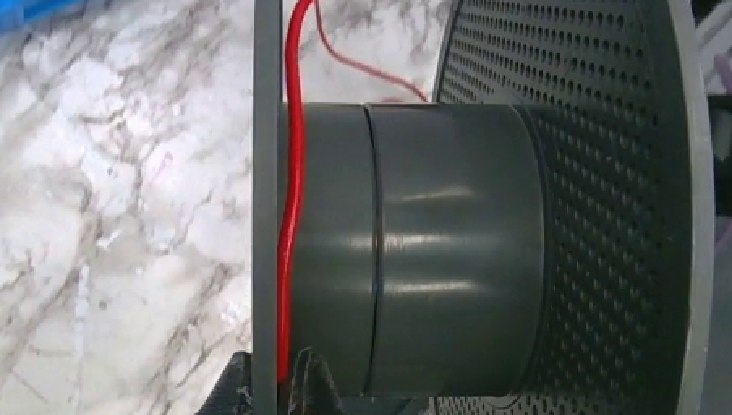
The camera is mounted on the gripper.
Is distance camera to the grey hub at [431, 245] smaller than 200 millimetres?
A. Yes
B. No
A.
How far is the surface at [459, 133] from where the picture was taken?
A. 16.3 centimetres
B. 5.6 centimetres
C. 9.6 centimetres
A.
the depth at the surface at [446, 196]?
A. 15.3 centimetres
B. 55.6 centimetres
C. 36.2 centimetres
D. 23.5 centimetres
A.
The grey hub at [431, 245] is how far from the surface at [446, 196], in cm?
1.1 centimetres
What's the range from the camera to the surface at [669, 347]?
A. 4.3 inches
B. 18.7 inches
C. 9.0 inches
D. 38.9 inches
A.
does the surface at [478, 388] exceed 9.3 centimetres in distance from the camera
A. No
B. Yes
B.
